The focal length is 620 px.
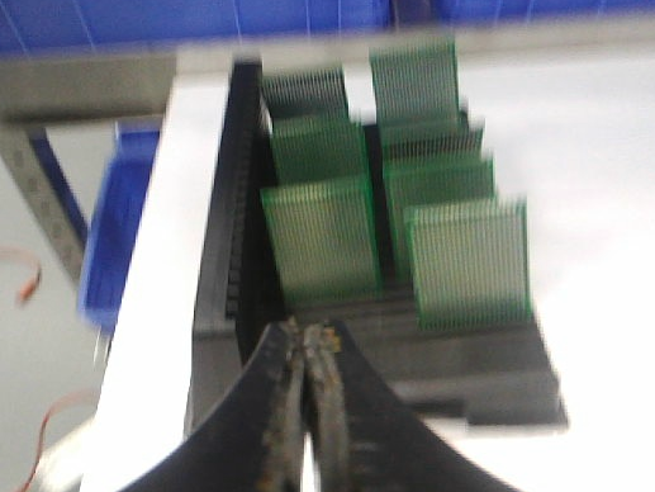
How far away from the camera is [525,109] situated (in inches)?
20.77

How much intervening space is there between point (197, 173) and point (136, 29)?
16.0 cm

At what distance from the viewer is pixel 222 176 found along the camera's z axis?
1.099 ft

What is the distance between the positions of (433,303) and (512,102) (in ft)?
0.869

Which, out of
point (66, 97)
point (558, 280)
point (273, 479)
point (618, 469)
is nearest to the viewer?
point (273, 479)

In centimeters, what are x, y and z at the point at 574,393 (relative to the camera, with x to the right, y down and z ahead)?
(13.5, 8.1, 35.4)

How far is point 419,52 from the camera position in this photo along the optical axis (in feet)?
1.327

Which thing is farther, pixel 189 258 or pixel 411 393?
pixel 189 258

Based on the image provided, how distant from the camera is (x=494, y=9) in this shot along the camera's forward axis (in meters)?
0.539

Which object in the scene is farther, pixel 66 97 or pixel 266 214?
pixel 66 97

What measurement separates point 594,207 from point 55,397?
3.523 feet

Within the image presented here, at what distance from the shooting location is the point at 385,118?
42.5cm

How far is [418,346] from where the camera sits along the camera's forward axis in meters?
0.345

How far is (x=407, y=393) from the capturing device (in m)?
0.329

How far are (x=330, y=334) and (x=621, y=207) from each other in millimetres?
397

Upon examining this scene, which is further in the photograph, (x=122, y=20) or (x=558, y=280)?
(x=122, y=20)

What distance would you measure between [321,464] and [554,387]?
27.7cm

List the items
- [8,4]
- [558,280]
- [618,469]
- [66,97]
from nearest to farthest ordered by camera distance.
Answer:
[618,469] → [558,280] → [8,4] → [66,97]

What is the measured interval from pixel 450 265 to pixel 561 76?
0.313 meters

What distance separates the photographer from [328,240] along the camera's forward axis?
356 mm

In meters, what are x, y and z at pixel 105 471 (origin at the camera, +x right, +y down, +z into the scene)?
(-0.119, 0.120, 0.337)

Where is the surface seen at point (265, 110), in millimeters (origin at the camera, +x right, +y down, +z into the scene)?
(-40, -87, 400)

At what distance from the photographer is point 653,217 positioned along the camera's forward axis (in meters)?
0.438
